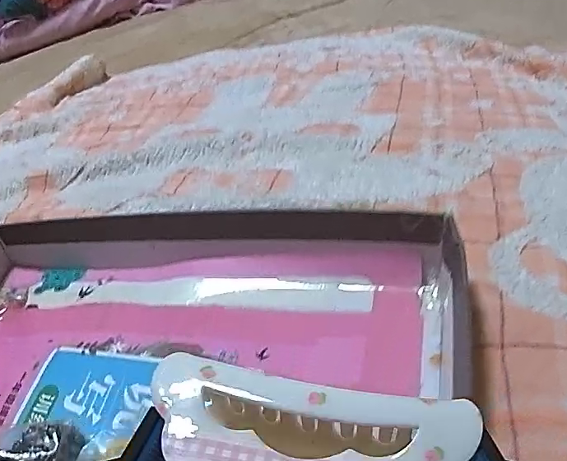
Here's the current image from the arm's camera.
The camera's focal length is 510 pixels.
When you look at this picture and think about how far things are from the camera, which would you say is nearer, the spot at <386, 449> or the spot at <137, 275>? the spot at <386, 449>
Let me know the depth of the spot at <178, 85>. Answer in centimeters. 61.0 centimetres
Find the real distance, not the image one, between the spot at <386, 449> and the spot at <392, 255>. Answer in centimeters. 16.1 centimetres
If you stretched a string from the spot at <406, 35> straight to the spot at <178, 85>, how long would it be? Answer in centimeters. 29.9 centimetres
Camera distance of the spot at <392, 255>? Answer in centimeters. 25.1 centimetres
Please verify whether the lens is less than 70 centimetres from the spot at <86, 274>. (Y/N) Y
